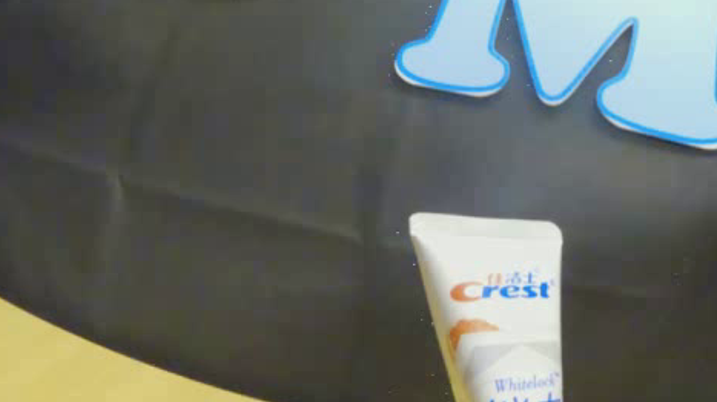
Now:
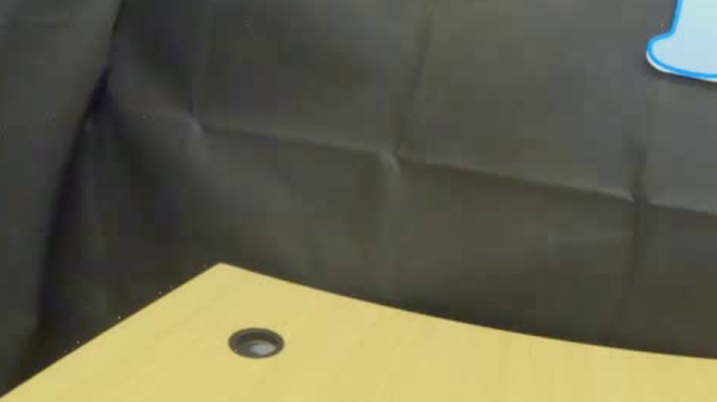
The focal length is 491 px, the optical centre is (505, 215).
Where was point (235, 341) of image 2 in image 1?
out of view
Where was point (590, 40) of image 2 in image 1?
[340, 49]
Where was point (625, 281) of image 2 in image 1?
[356, 339]
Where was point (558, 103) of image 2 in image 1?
[281, 119]
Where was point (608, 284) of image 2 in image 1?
[336, 341]
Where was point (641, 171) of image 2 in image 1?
[374, 204]
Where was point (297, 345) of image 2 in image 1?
out of view
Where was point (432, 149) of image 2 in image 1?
[152, 170]
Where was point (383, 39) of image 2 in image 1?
[129, 47]
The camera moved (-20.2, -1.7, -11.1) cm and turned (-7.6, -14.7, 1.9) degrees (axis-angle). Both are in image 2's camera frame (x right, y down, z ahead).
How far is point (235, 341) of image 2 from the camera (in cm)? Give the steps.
In image 1: out of view, so can't triangulate
Depth by eye ≈ 49.4 cm
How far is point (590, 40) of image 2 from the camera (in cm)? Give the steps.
In image 1: (340, 49)
Lens distortion: too large to triangulate
Depth by eye ≈ 64.3 cm
